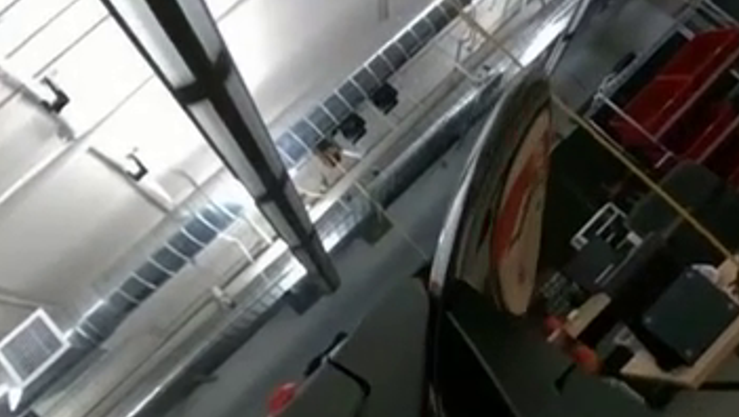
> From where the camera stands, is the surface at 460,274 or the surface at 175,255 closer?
It looks like the surface at 460,274 is nearer.
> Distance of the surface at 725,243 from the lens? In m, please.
Close to 2.55 m.
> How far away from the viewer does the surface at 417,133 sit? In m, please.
4.87 m, roughly.
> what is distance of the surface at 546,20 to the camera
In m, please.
I'd say 5.04 m.
